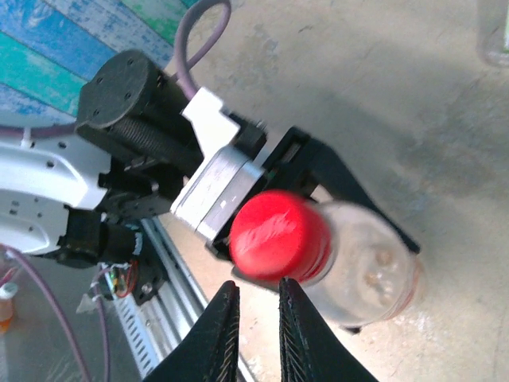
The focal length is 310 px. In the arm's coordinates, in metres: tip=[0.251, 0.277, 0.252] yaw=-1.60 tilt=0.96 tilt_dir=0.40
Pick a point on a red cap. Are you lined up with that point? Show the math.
Red cap: at (280, 238)
Spot straight below the gripper: (326, 298)
Offset right in the image ≈ 0.004 m
Offset up in the image ≈ 0.018 m
Image right, in the arm's axes = (cos(yaw), sin(yaw)) = (cos(-1.60), sin(-1.60)) = (-0.029, -1.000)
Image up, in the arm's axes = (-sin(yaw), cos(yaw)) = (1.000, -0.029)
Move = offset right · image right + offset up · image up = 0.004 · (-0.029, -1.000) + 0.018 · (1.000, -0.029) = (0.018, -0.005) m
New position = tip + move = (0.251, 0.277) + (0.018, -0.005) = (0.269, 0.272) m
Distance to move = √(0.018² + (-0.005)²) = 0.019 m
Lined up (within 0.02 m)? 0.019 < 0.02, so yes
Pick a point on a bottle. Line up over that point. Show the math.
Bottle: at (308, 236)
Spot straight below the gripper: (326, 298)
Offset right in the image ≈ 0.012 m, after correcting for the viewing angle (in raw pixels, the point is left of the landing spot)
Offset up in the image ≈ 0.018 m
Image right, in the arm's axes = (cos(yaw), sin(yaw)) = (cos(-1.60), sin(-1.60)) = (-0.029, -1.000)
Image up, in the arm's axes = (-sin(yaw), cos(yaw)) = (1.000, -0.029)
Move = offset right · image right + offset up · image up = 0.012 · (-0.029, -1.000) + 0.018 · (1.000, -0.029) = (0.018, -0.013) m
New position = tip + move = (0.251, 0.277) + (0.018, -0.013) = (0.269, 0.264) m
Distance to move = √(0.018² + (-0.013)²) = 0.022 m
Already lined up (within 0.02 m)? 0.022 ≥ 0.02, so no
